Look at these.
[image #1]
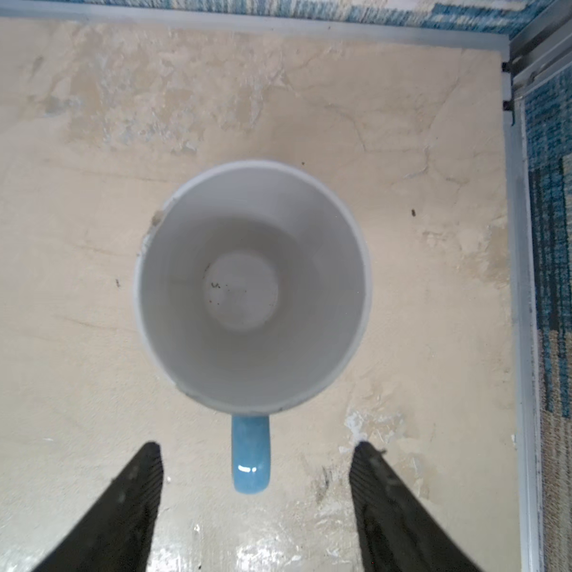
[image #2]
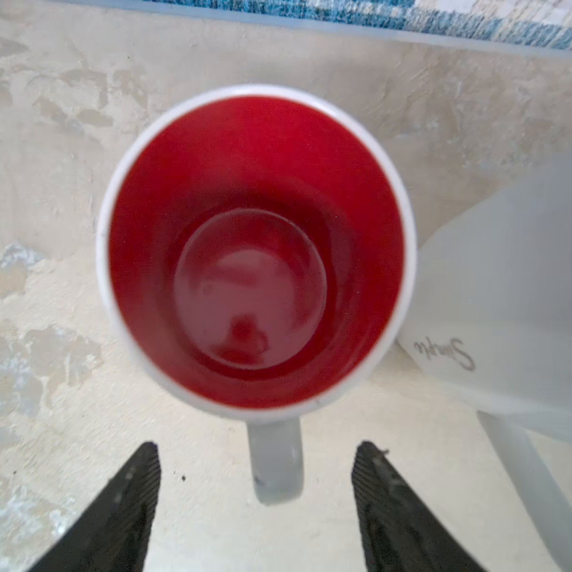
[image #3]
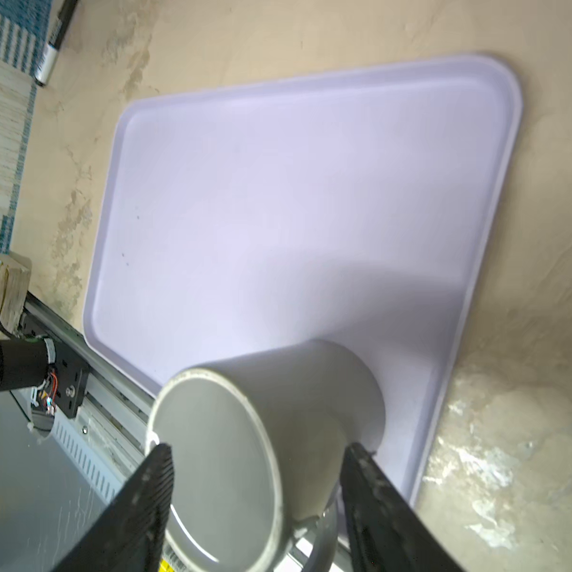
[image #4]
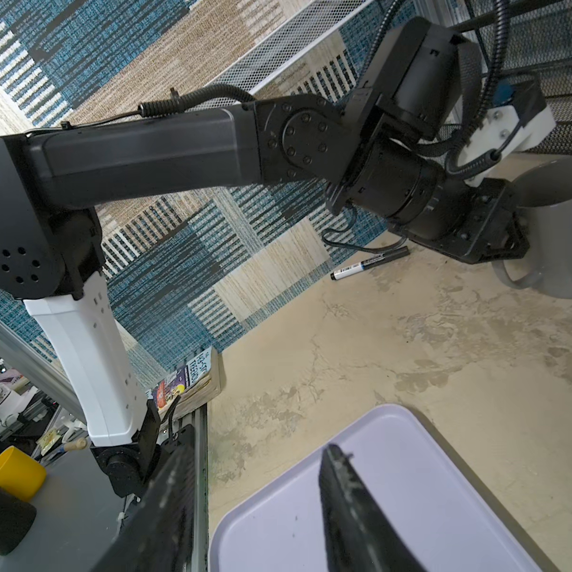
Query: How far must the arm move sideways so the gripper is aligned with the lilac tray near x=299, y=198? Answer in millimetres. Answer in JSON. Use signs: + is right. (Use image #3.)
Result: {"right_mm": 34}
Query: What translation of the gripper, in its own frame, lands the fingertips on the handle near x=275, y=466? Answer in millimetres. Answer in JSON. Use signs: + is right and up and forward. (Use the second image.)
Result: {"right_mm": 6, "up_mm": 5, "forward_mm": -4}
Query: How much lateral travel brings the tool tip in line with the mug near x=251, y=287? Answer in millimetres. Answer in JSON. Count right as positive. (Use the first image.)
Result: {"right_mm": -2}
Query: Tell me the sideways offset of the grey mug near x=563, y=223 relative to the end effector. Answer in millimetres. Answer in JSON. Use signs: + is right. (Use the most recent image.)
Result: {"right_mm": 284}
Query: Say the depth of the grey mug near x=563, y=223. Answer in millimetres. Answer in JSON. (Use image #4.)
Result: {"value_mm": 295}
